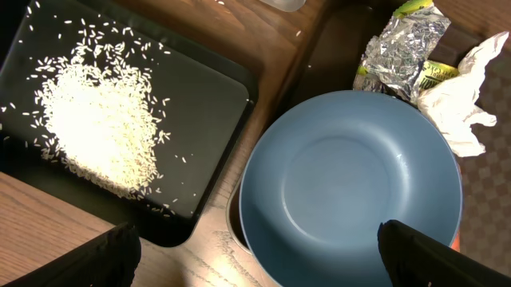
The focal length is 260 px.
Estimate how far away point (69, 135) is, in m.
0.274
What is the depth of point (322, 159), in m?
0.275
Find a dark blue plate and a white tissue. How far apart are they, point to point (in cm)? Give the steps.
Dark blue plate: pixel (352, 167), depth ≈ 27.7 cm
White tissue: pixel (445, 102), depth ≈ 24.5 cm
Gap across the image ≈ 10.2 cm
Depth gap = 27.7 - 24.5 = 3.2 cm
Distance = √(gap across the image² + depth gap²) = √(10.2² + 3.2²) = 10.7 cm
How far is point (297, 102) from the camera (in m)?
0.275
